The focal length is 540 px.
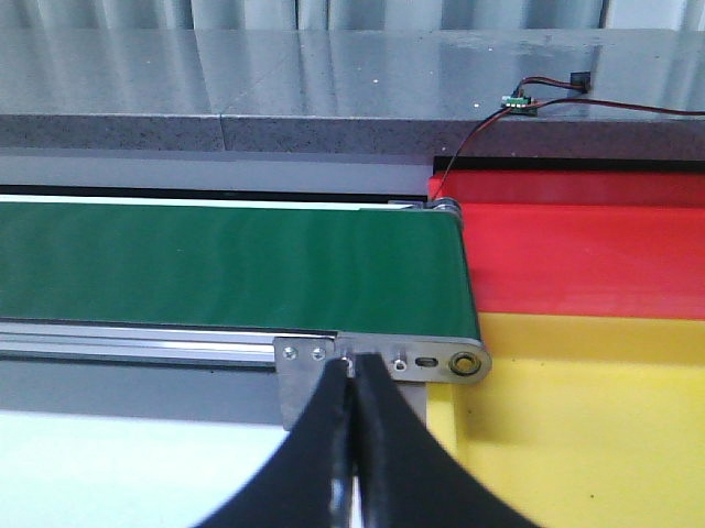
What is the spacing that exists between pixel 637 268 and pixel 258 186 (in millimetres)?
385

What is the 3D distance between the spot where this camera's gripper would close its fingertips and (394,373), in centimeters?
17.8

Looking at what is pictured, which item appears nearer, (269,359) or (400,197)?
(269,359)

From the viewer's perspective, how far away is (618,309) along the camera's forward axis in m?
0.408

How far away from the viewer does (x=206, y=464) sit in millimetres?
303

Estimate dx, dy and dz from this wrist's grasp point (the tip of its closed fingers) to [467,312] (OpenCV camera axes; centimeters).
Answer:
(6.3, 0.2, 18.6)

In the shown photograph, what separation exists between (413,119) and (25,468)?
1.379 ft

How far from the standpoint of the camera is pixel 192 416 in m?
0.332

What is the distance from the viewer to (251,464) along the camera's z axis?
0.302m

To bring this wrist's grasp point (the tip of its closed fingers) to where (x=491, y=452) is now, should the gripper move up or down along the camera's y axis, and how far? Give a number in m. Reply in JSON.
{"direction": "down", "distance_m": 0.080}

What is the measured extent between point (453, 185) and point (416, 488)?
52.5 centimetres

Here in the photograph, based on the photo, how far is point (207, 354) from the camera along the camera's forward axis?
300 mm

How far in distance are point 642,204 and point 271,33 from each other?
2.451 ft

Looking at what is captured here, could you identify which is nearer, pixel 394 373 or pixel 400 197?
pixel 394 373

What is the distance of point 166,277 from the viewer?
34.1 cm

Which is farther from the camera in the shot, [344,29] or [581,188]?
[344,29]

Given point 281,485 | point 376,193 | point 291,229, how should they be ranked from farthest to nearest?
1. point 376,193
2. point 291,229
3. point 281,485

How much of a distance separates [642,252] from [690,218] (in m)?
0.099

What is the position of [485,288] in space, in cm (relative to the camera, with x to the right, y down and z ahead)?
(11.0, 3.0, 43.9)

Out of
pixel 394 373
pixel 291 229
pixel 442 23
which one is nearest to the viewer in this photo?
pixel 394 373

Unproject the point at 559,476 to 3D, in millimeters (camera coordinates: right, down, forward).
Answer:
(111, 119, 288)

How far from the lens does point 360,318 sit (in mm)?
300

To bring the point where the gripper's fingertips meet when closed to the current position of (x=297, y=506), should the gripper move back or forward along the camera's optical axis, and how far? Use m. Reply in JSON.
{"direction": "back", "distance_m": 0.052}

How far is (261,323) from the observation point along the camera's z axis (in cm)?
29.7

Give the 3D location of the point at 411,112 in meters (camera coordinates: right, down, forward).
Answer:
(0.064, -0.142, 0.558)

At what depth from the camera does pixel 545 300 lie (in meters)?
0.421

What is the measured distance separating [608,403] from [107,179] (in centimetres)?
54.9
